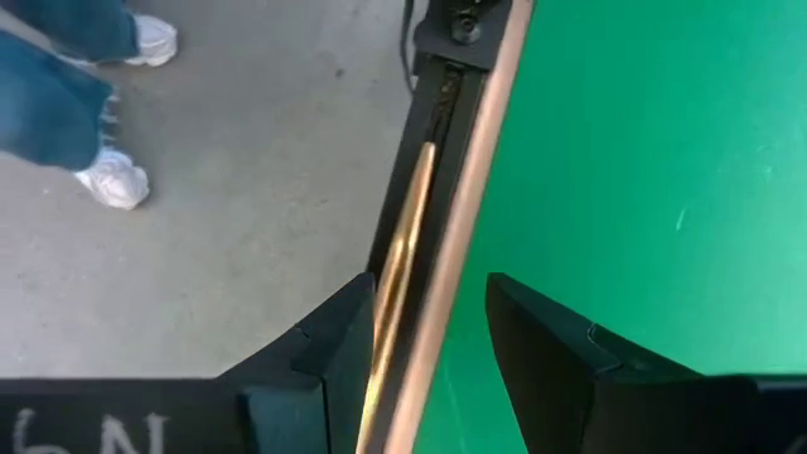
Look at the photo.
the golden strip located at (410, 240) z distance from camera ... 11.5 cm
horizontal and vertical TCP correction for the golden strip located at (410, 240) ... 0.7 cm left, 1.2 cm up
